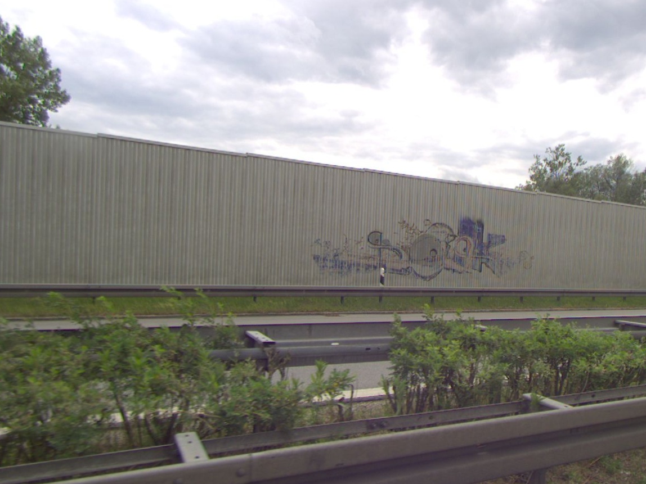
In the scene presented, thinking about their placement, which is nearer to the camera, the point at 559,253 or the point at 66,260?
the point at 66,260

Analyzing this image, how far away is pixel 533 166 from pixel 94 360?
7357 centimetres

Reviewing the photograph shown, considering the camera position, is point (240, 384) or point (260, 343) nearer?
point (240, 384)

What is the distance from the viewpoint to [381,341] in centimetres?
393

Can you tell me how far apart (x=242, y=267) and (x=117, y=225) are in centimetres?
357

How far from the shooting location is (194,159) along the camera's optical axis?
16817 mm

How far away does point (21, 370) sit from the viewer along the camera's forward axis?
114 inches

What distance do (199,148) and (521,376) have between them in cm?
1441

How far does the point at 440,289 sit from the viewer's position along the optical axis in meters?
18.0

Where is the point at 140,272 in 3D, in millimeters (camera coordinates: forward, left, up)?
(16234, 5029, -861)

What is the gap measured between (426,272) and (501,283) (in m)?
3.70

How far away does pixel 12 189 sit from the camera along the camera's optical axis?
15.1 metres

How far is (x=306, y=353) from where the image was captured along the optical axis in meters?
3.70

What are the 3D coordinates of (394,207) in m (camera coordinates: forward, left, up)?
(19.45, -2.53, 1.16)

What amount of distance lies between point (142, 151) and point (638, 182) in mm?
63542

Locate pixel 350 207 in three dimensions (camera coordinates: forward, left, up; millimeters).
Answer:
(18775, -961, 1096)

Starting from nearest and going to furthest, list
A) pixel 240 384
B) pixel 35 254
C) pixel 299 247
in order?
1. pixel 240 384
2. pixel 35 254
3. pixel 299 247

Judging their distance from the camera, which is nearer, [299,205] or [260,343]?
[260,343]

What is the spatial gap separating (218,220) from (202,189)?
938mm

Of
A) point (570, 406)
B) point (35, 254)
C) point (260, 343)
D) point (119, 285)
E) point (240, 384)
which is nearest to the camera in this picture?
point (240, 384)

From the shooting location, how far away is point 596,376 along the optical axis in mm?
3709

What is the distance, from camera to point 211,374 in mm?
2938

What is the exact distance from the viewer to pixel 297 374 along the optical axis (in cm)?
315
